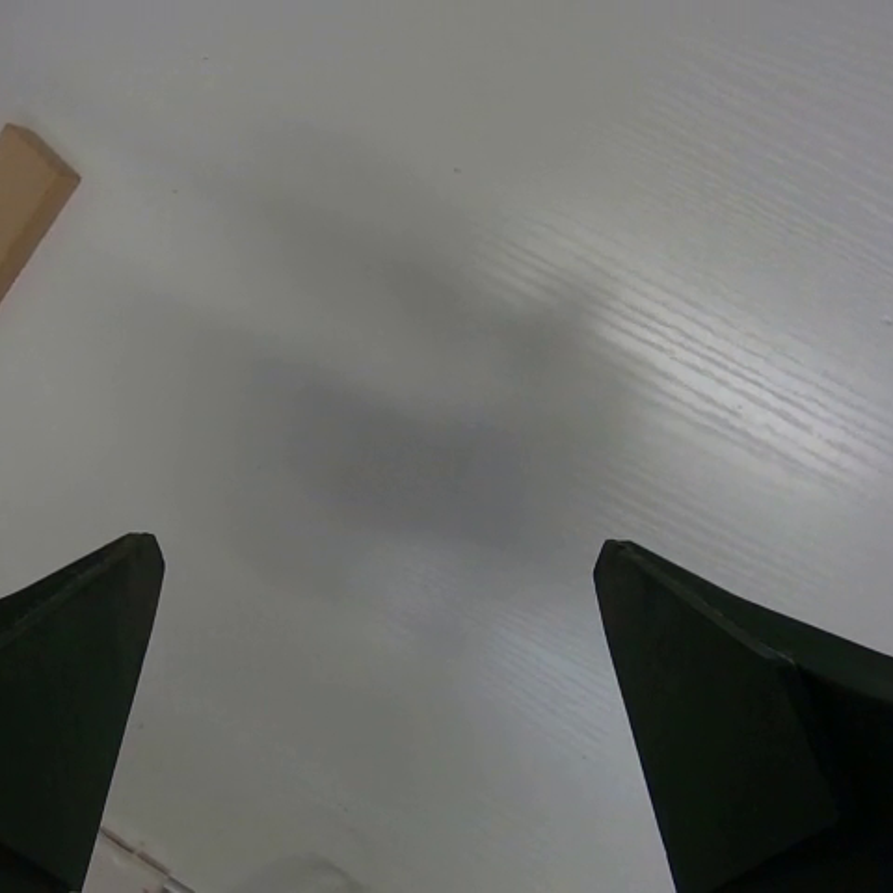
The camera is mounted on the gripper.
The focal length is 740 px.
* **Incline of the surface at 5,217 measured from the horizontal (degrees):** 3
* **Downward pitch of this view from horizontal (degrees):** 78
